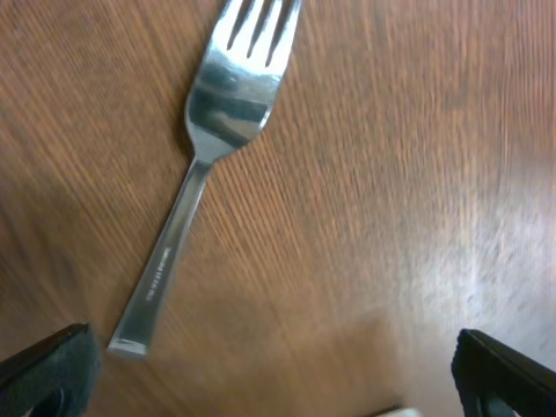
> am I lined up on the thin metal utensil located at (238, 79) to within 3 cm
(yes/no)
No
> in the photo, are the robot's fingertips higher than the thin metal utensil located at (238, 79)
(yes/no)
No
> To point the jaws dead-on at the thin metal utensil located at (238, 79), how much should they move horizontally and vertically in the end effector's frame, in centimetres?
1.2 cm to the left and 5.8 cm up
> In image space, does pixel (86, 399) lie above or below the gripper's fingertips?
Below
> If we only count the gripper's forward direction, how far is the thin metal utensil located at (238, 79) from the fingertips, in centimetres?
About 6.2 cm
